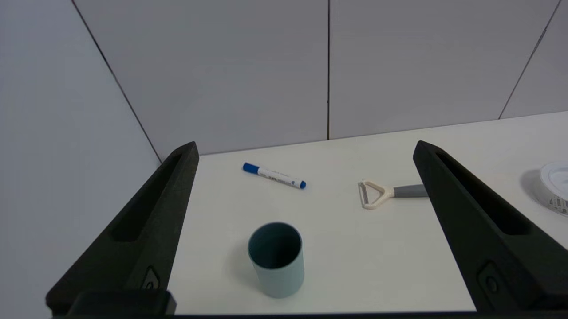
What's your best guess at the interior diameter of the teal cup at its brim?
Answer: 6.7 centimetres
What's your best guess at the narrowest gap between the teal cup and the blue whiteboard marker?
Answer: 15.0 centimetres
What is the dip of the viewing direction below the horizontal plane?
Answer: 43°
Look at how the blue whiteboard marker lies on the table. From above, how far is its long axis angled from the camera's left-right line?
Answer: 28°
